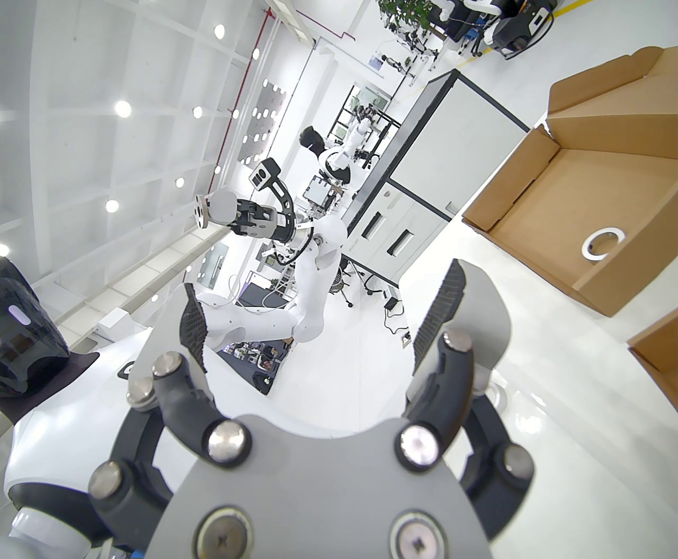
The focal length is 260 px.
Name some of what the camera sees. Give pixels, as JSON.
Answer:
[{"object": "white ring", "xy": [604, 244]}]

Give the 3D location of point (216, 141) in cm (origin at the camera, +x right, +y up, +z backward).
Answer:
(-250.3, 299.6, -583.1)

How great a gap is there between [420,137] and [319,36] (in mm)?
6163

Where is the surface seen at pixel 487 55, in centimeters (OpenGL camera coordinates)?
(208.4, 273.5, -297.6)

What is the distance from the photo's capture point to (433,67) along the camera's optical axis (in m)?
4.112

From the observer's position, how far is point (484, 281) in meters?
0.089

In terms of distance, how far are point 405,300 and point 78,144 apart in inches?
178.64

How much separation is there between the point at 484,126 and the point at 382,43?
18.434 feet

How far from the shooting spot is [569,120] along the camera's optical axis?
1.251 feet

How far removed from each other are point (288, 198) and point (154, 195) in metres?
5.642

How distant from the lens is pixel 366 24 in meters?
4.615

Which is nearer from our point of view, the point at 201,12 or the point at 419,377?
the point at 419,377

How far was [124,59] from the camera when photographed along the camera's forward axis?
3094mm

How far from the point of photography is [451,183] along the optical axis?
2.893 feet

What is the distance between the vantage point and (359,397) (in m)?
2.050

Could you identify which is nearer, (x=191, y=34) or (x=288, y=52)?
(x=191, y=34)

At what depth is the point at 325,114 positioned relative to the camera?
5.640 meters

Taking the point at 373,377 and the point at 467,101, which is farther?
the point at 373,377
